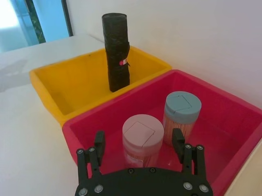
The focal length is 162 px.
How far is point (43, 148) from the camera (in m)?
0.270
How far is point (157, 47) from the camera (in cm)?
43.6
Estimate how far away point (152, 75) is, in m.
0.313
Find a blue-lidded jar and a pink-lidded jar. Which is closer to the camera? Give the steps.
Blue-lidded jar: at (182, 113), depth: about 21.6 cm
Pink-lidded jar: at (142, 138), depth: about 18.4 cm
Depths: 18.4 < 21.6
Closer to the camera: pink-lidded jar
